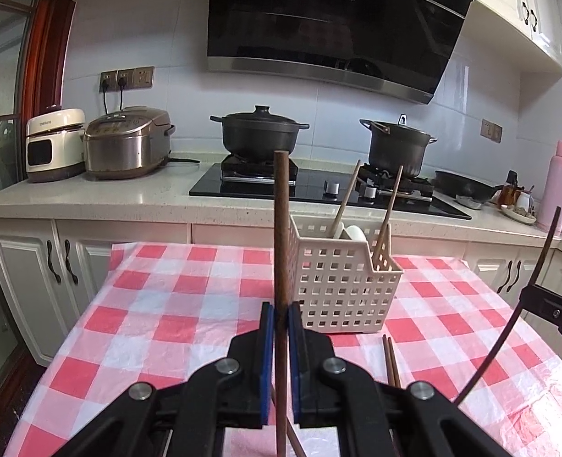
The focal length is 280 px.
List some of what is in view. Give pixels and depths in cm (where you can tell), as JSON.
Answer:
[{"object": "table", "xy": [173, 307], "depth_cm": 39.9}, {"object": "white basket", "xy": [344, 293], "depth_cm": 34.9}, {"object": "dark chopstick", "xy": [281, 261]}]

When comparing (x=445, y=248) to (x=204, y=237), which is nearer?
(x=204, y=237)

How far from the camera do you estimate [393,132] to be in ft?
2.608

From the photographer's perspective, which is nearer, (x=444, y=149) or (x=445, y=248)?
(x=445, y=248)

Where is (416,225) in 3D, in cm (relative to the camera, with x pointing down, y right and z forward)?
(-0.9, 32.4, 62.4)

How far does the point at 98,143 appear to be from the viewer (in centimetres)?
67.3

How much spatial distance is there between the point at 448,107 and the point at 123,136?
4.441 feet

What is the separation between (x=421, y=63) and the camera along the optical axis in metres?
0.866

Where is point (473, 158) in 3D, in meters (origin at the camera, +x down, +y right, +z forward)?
(-0.376, 1.004, 1.205)

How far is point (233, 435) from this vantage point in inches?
8.63

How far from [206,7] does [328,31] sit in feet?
1.706

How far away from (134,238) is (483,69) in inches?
66.93

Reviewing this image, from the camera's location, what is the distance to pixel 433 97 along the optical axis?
3.553 feet

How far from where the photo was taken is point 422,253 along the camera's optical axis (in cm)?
66.6

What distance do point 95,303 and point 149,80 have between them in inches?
37.95

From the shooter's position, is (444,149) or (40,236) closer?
(40,236)

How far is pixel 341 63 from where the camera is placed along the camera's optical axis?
90.0 cm

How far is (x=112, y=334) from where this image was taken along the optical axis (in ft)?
1.049
